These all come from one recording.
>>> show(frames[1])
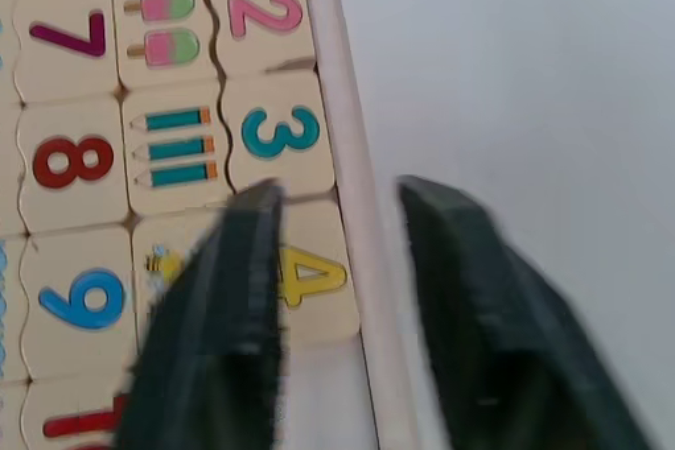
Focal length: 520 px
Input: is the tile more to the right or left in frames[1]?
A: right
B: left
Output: B
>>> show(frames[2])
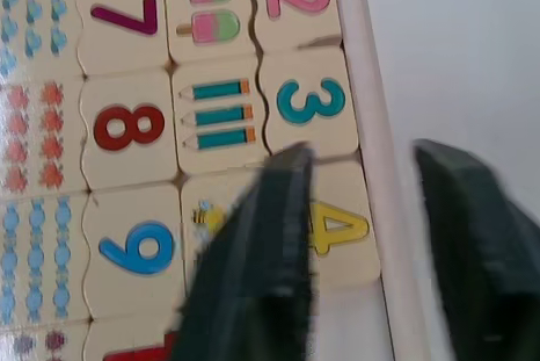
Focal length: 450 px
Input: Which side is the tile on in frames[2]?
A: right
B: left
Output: B
